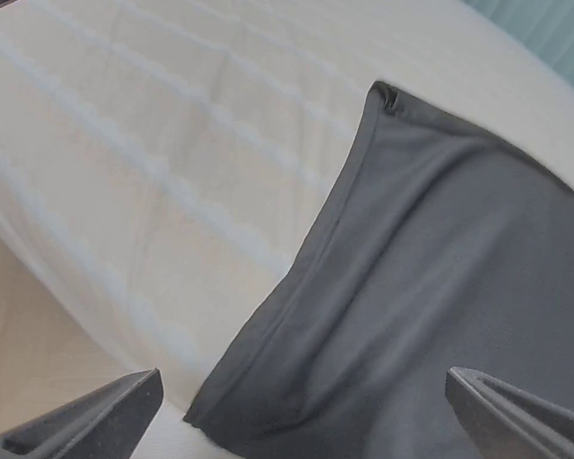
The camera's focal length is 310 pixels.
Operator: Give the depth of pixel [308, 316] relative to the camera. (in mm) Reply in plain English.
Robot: Pixel [308, 316] is at a depth of 182 mm.
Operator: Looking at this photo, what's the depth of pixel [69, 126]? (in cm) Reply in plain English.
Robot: Seen from the camera, pixel [69, 126] lies at a depth of 20.9 cm.
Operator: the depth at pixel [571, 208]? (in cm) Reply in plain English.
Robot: Looking through the camera, pixel [571, 208] is about 33.7 cm away.
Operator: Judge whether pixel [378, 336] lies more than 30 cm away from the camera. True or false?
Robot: False.
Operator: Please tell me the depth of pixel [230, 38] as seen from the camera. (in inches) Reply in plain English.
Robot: The z-distance from the camera to pixel [230, 38] is 12.6 in.
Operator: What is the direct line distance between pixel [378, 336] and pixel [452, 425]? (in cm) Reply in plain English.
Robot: The straight-line distance between pixel [378, 336] and pixel [452, 425] is 7.9 cm.
